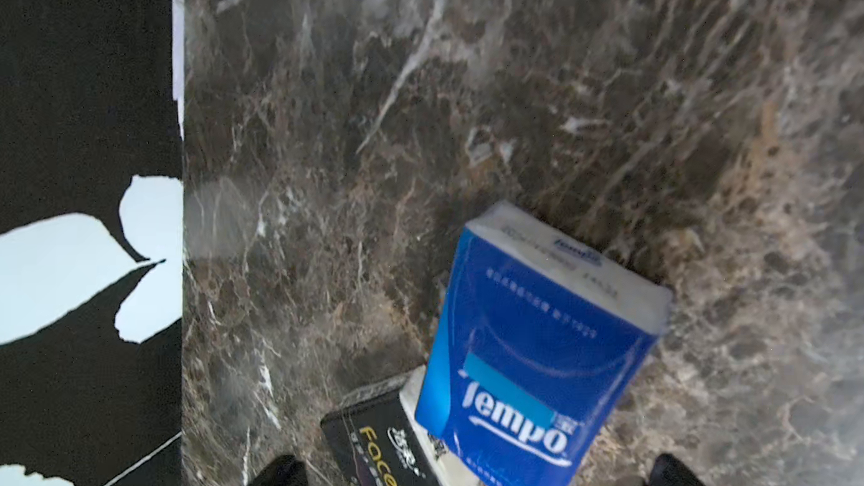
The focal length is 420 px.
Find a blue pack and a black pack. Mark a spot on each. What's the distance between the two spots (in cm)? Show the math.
Blue pack: at (538, 364), depth ≈ 10.7 cm
Black pack: at (389, 449), depth ≈ 16.8 cm
Gap across the image ≈ 7.0 cm
Depth gap = 16.8 − 10.7 = 6.1 cm
Distance = √(gap across the image² + depth gap²) = √(7.0² + 6.1²) = 9.3 cm
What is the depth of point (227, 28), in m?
0.177
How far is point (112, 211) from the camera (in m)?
0.249
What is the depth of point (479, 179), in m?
0.135
